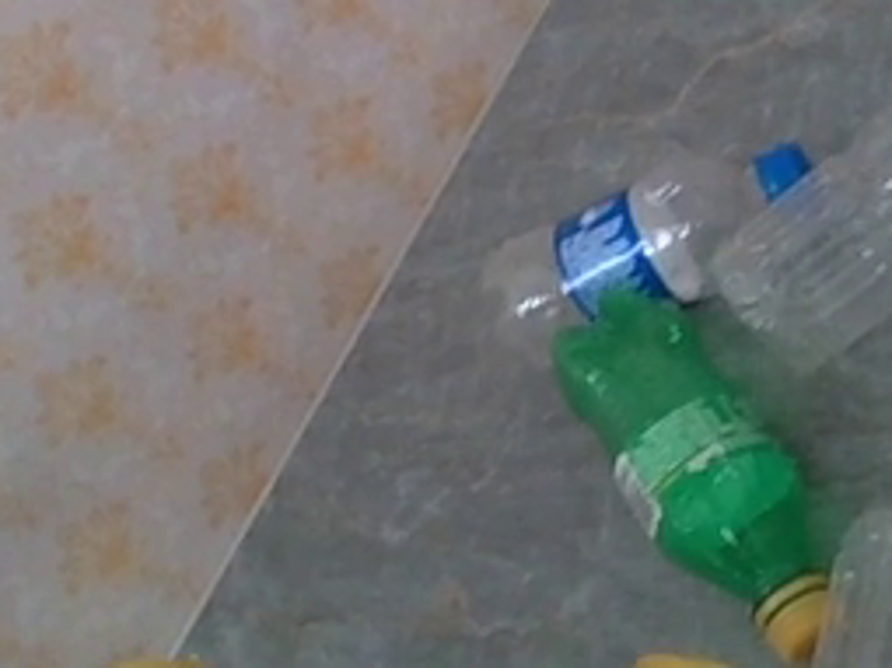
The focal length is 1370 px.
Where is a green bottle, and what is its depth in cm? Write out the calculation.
Pixel: (718, 498)
Endpoints: (645, 523), (766, 433)
Apparent span = √((766 - 645)² + (523 - 433)²) = 151 px
Physical span ≈ 5.6 cm
Distance = focal length × physical span / apparent span = 1370 × 5.6 / 151 = 50.8 cm
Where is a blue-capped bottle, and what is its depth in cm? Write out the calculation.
Pixel: (641, 239)
Endpoints: (502, 327), (805, 160)
Apparent span = √((805 - 502)² + (327 - 160)²) = 346 px
Physical span ≈ 15.2 cm
Distance = focal length × physical span / apparent span = 1370 × 15.2 / 346 = 60.2 cm
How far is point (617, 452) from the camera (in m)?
0.536
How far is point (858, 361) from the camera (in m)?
0.548
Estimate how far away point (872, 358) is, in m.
0.543
